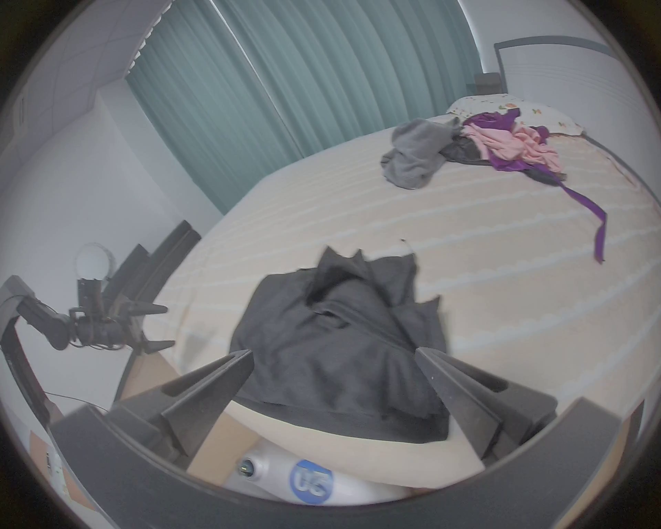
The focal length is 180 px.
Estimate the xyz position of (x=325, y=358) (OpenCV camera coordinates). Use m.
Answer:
(-0.004, 0.102, 0.181)

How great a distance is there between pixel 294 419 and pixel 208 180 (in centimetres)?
262.5

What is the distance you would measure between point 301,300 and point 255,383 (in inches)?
5.10

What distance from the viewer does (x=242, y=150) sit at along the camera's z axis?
1.544 m

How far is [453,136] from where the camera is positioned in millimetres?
353

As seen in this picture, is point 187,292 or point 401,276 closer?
point 401,276

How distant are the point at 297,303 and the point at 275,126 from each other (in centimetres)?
175.3

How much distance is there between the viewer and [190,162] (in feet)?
5.567

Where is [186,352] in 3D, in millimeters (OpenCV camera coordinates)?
(-334, 203, 320)

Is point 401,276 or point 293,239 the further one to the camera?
point 293,239

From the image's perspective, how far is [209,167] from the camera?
1.738 meters

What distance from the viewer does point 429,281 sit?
0.210m

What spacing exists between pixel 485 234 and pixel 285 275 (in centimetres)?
32.8

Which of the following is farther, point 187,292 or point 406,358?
point 187,292

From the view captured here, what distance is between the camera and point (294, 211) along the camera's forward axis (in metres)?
0.545

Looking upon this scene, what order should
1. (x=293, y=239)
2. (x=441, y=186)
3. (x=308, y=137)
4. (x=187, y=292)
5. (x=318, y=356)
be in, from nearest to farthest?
1. (x=318, y=356)
2. (x=441, y=186)
3. (x=293, y=239)
4. (x=187, y=292)
5. (x=308, y=137)

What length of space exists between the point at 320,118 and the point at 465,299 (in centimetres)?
166.3

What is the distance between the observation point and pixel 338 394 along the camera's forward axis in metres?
0.155

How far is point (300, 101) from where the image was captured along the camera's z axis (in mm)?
1139

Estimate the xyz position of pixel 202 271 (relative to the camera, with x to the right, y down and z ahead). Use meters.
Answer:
(-0.472, 0.025, 0.576)

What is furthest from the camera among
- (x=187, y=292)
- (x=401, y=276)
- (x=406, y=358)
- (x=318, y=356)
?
(x=187, y=292)

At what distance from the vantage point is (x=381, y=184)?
0.432m

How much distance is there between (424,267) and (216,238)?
2.955ft
